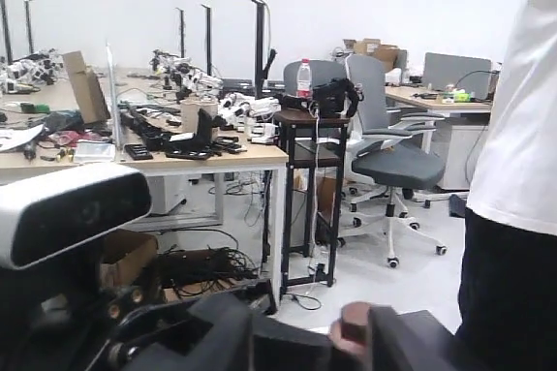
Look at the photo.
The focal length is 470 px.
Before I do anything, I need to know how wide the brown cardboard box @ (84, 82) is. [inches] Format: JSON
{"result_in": 4.0}
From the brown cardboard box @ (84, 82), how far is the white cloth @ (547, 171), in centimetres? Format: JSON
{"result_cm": 179.6}
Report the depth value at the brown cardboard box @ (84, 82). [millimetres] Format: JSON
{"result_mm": 1893}
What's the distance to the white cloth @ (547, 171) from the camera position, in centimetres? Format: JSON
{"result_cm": 64.7}
